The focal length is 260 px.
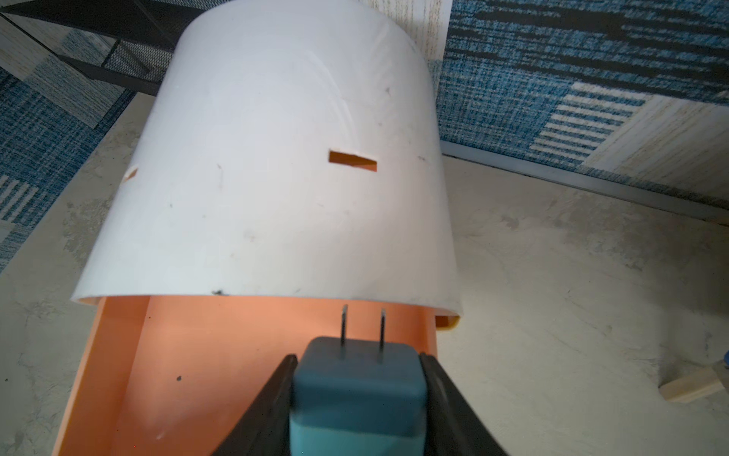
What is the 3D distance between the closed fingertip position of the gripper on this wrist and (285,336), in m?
0.082

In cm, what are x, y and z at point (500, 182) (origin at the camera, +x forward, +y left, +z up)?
(36.0, -19.7, 5.7)

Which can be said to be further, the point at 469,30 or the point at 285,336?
the point at 469,30

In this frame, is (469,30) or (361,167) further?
(469,30)

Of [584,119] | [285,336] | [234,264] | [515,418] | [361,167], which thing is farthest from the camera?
[584,119]

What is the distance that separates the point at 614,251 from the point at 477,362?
0.210 metres

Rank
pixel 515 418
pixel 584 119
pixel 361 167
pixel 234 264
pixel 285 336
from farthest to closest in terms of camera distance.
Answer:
pixel 584 119 → pixel 515 418 → pixel 285 336 → pixel 361 167 → pixel 234 264

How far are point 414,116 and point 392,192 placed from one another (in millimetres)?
58

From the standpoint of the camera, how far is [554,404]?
0.270 meters

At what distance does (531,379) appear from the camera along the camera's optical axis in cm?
28.0

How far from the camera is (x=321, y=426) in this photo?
78mm

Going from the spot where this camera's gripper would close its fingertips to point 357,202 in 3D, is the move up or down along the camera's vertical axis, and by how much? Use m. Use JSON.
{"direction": "up", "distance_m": 0.060}

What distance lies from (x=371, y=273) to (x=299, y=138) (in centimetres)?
6.7

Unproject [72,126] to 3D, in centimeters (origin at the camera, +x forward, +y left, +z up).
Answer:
(50.8, 57.4, 18.4)

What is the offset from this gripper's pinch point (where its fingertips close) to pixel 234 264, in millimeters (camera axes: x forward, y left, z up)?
(2, 48, 37)

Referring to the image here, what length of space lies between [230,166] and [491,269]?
31.5 cm

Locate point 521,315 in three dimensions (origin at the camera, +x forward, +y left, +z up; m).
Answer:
(0.301, -0.190, -0.099)

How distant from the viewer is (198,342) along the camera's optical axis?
0.166 metres

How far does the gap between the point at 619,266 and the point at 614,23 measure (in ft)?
0.788

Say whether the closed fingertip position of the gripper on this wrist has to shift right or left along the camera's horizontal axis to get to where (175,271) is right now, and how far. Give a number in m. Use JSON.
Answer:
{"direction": "left", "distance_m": 0.073}

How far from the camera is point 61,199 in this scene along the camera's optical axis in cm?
46.8

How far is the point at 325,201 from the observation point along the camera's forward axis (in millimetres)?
110

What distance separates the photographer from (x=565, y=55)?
260 mm

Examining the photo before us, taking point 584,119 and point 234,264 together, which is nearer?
point 234,264

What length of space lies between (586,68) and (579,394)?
316mm

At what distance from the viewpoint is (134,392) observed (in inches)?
6.35

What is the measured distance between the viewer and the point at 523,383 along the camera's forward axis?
279mm
